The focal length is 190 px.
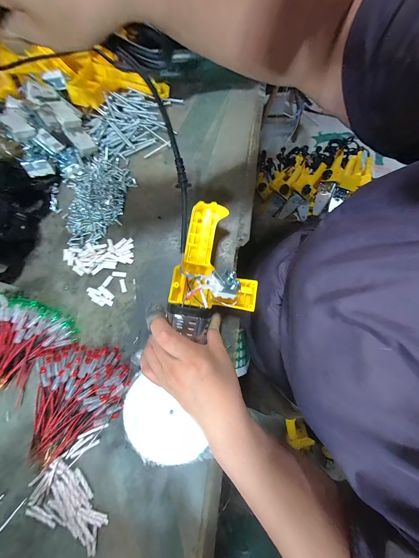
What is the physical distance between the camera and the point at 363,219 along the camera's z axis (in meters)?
0.177

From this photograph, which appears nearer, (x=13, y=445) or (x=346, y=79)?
(x=346, y=79)

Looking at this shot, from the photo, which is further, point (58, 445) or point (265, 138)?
point (265, 138)

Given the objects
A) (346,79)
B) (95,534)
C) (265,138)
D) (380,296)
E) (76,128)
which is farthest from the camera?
(265,138)

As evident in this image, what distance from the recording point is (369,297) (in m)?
0.163

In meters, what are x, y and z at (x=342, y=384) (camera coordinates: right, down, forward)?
(0.130, 0.104, 0.184)

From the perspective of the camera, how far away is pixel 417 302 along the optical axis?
142 mm

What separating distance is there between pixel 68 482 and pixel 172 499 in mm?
132

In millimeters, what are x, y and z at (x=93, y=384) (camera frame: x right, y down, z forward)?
(-152, 138, 246)

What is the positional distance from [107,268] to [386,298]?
33.5 centimetres

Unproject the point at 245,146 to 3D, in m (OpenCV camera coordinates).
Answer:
(0.065, -0.242, 0.342)

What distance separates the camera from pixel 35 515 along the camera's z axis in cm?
22.7

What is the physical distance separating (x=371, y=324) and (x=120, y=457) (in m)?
0.327

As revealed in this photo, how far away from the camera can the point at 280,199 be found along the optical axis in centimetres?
101.3

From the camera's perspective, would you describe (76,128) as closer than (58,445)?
No

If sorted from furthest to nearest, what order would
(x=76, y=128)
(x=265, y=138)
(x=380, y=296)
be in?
1. (x=265, y=138)
2. (x=76, y=128)
3. (x=380, y=296)

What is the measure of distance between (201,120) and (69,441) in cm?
54.3

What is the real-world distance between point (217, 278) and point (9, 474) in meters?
0.359

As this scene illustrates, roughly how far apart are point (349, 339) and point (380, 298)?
46 millimetres

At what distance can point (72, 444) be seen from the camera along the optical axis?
9.67 inches

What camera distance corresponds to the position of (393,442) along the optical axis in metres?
0.148

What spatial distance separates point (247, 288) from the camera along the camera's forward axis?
27.6cm

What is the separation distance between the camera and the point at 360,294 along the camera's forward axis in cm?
16.8
